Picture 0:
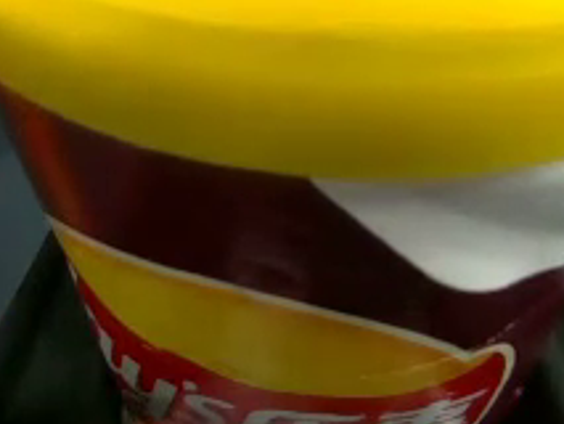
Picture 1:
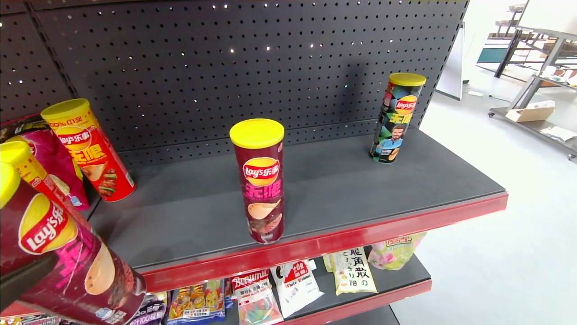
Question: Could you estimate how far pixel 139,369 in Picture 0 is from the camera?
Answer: 0.080 m

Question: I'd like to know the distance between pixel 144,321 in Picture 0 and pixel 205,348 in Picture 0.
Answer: 0.006 m

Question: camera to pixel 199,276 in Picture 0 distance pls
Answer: 0.062 m

